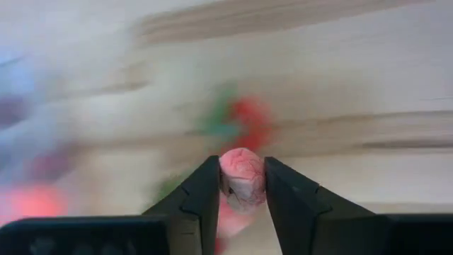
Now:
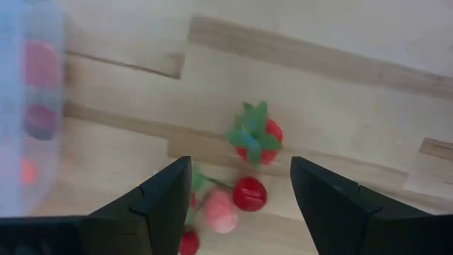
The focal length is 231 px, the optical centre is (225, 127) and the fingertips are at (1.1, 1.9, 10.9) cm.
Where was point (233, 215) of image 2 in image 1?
[240, 211]
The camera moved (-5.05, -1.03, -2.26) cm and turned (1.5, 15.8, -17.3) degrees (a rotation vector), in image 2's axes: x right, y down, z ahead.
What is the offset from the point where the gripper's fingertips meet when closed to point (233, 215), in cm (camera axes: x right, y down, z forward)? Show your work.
Match in image 1: (240, 211)
Lens distortion: small
Without the rotation = (240, 211) rotated by (-1.5, -15.8, 17.3) degrees = (148, 212)
Shift in x = 148 - 233 = -85 px
Pixels from centre = 148 - 225 = -77 px
Depth = (focal length · move right - pixels from centre · move ahead) / shift = (231 · (-5.05) - (-77) · (-2.26)) / (-85) = (-1166.55 - 174.02) / (-85) = -1340.57 / (-85) = 15.8 cm
Right of the camera = (x - centre x) · depth / focal length = (233 - 225) · 15.8 / 231 = 0.5 cm
Down from the camera = (y - centre y) · depth / focal length = (215 - 127) · 15.8 / 231 = 6.0 cm
From the fingertips = (right, down, depth) - fingertips = (0.5, 6.0, 15.8) - (1.1, 1.9, 10.9) = (-0.6, 4.1, 4.9) cm
Between the fingers? no
